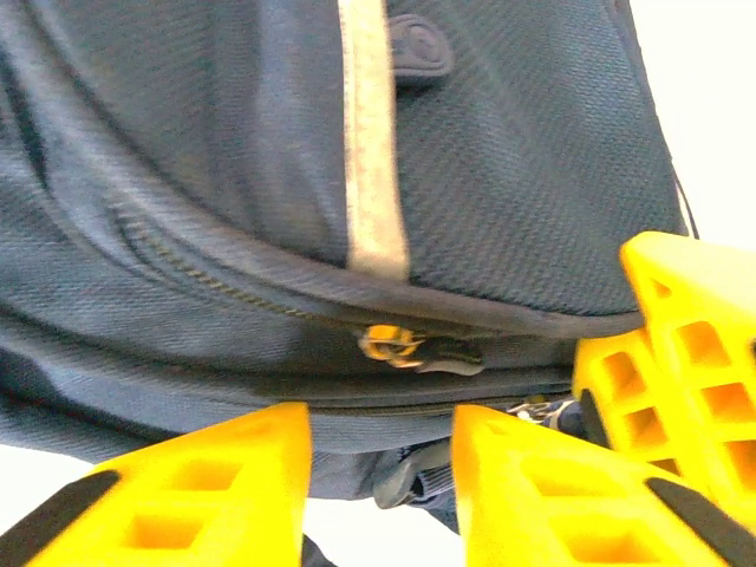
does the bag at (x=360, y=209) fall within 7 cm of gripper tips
Yes.
